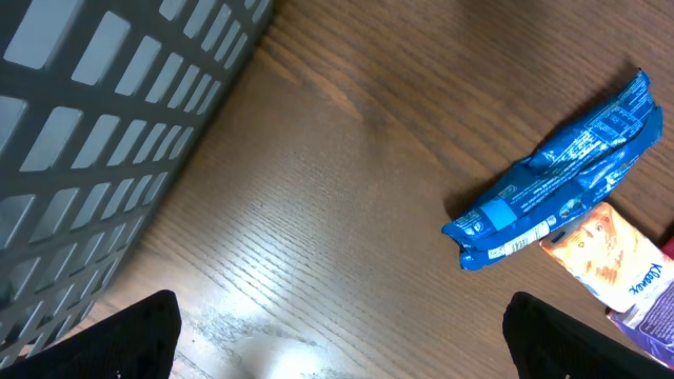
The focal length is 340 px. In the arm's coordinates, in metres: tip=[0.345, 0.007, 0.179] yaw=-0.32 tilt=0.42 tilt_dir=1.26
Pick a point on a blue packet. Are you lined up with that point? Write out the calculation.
Blue packet: at (557, 180)
Spot straight below the gripper: (338, 221)
Gap right in the image ≈ 0.165 m
Gap up in the image ≈ 0.037 m
Image right, in the arm's axes = (cos(yaw), sin(yaw)) = (cos(-0.32), sin(-0.32)) = (0.949, -0.315)
Image up, in the arm's axes = (-sin(yaw), cos(yaw)) = (0.315, 0.949)
Move = gap right * image right + gap up * image up = 0.165 * (0.949, -0.315) + 0.037 * (0.315, 0.949) = (0.168, -0.017) m
Target = tip + move = (0.345, 0.007) + (0.168, -0.017) = (0.513, -0.010) m
Distance to move = sqrt(0.168^2 + (-0.017)^2) = 0.169 m
Lined up (within 0.02 m)? 0.169 >= 0.02, so no
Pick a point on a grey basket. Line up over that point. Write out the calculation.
Grey basket: at (95, 137)
Spot straight below the gripper: (338, 221)
Gap right in the image ≈ -0.103 m
Gap up in the image ≈ 0.052 m
Image right, in the arm's axes = (cos(yaw), sin(yaw)) = (cos(-0.32), sin(-0.32)) = (0.949, -0.315)
Image up, in the arm's axes = (-sin(yaw), cos(yaw)) = (0.315, 0.949)
Move = gap right * image right + gap up * image up = -0.103 * (0.949, -0.315) + 0.052 * (0.315, 0.949) = (-0.081, 0.082) m
Target = tip + move = (0.345, 0.007) + (-0.081, 0.082) = (0.264, 0.089) m
Distance to move = sqrt((-0.081)^2 + 0.082^2) = 0.115 m
Lined up already (within 0.02 m)? 0.115 >= 0.02, so no
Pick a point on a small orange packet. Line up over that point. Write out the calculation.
Small orange packet: at (605, 253)
Spot straight below the gripper: (338, 221)
Gap right in the image ≈ 0.198 m
Gap up in the image ≈ -0.016 m
Image right, in the arm's axes = (cos(yaw), sin(yaw)) = (cos(-0.32), sin(-0.32)) = (0.949, -0.315)
Image up, in the arm's axes = (-sin(yaw), cos(yaw)) = (0.315, 0.949)
Move = gap right * image right + gap up * image up = 0.198 * (0.949, -0.315) + (-0.016) * (0.315, 0.949) = (0.183, -0.078) m
Target = tip + move = (0.345, 0.007) + (0.183, -0.078) = (0.528, -0.071) m
Distance to move = sqrt(0.183^2 + (-0.078)^2) = 0.199 m
Lined up already (within 0.02 m)? 0.199 >= 0.02, so no
